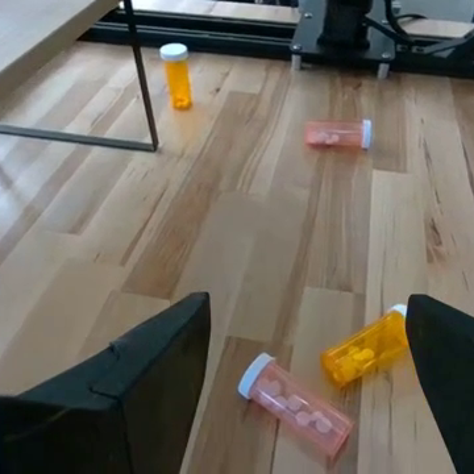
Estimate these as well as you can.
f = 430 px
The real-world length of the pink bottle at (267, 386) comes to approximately 6.3 cm.
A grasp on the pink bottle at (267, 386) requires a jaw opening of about 2.2 cm.
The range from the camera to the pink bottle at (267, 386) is 23.9 cm.
